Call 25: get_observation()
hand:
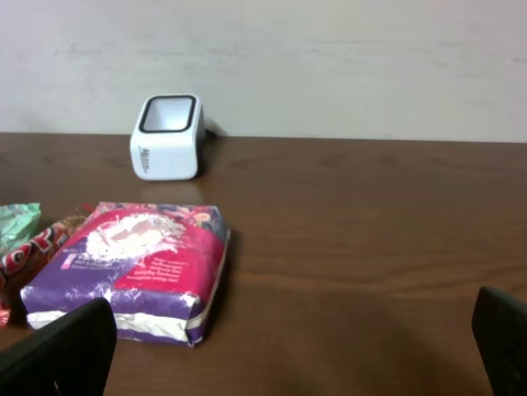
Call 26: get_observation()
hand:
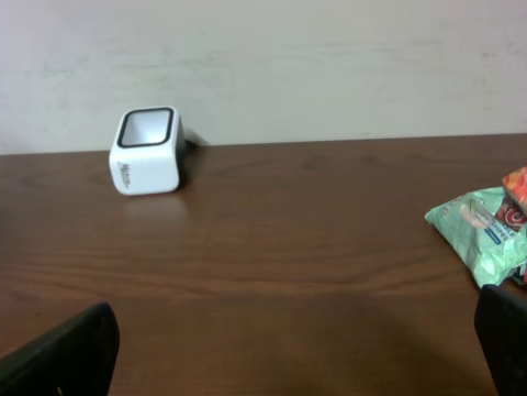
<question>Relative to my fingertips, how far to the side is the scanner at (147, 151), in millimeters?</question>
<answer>185 millimetres to the left</answer>
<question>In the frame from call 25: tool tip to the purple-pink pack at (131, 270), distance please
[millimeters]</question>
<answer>205 millimetres</answer>
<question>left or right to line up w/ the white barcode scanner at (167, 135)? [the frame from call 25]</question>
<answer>left</answer>
